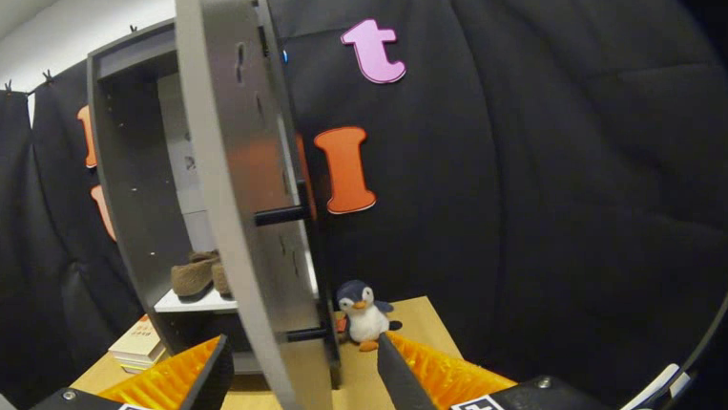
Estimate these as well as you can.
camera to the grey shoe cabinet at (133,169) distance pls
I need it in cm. About 50.3 centimetres from the camera.
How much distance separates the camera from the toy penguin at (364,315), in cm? It's roughly 71.1 centimetres from the lens.
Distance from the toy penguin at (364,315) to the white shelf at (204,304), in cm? Roughly 38.1 centimetres.
